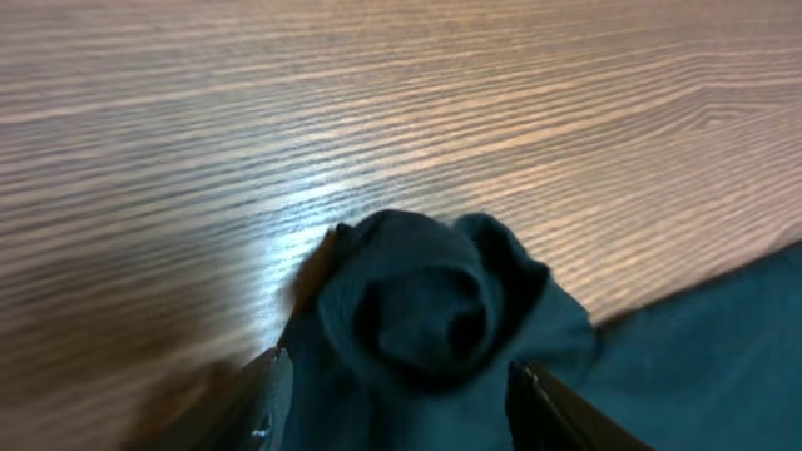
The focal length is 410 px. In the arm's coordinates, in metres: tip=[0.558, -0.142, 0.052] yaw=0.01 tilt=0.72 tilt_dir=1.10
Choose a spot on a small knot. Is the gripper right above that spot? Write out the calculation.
Small knot: at (414, 301)
Where the gripper would land: (345, 346)
Error right in the picture: about 0.024 m
Error up in the picture: about 0.015 m
Picture right, in the arm's axes = (cos(yaw), sin(yaw)) = (cos(0.01), sin(0.01)) = (1.000, 0.010)
Picture up, in the arm's axes = (-sin(yaw), cos(yaw)) = (-0.010, 1.000)
Move = error right * picture right + error up * picture up = 0.024 * (1.000, 0.010) + 0.015 * (-0.010, 1.000) = (0.024, 0.015) m
New position = tip + move = (0.558, -0.142) + (0.024, 0.015) = (0.582, -0.127) m
Distance to move = sqrt(0.024^2 + 0.015^2) = 0.028 m
Lined up (within 0.02 m)? 0.028 >= 0.02, so no
